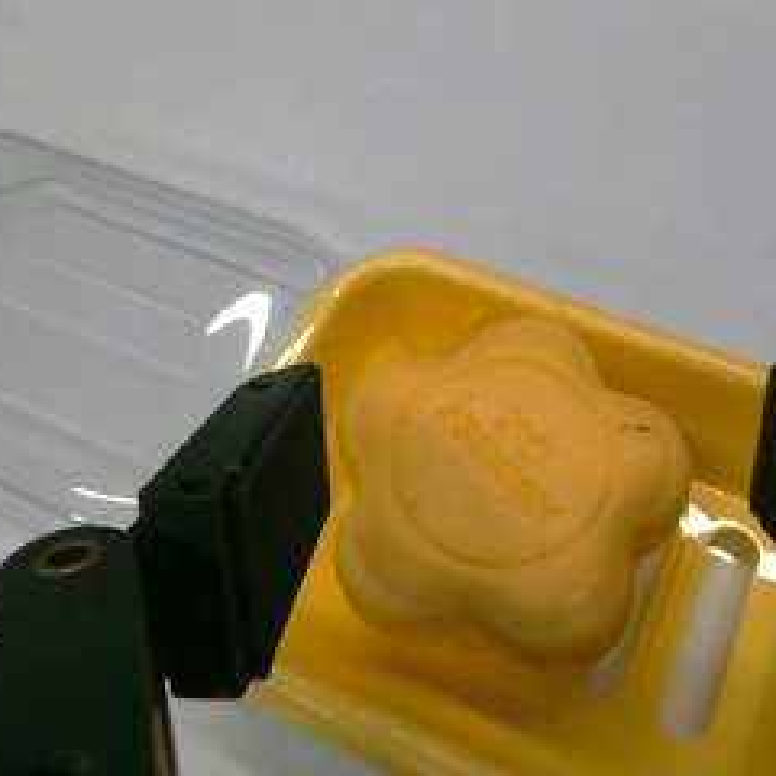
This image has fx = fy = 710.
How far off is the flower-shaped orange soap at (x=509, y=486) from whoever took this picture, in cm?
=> Estimated at 12 cm.
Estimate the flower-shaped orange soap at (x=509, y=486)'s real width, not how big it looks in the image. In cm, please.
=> Close to 6 cm.
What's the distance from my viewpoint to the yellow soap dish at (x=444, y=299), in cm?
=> Close to 15 cm.
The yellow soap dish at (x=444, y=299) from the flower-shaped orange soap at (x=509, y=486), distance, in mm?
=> Close to 53 mm.
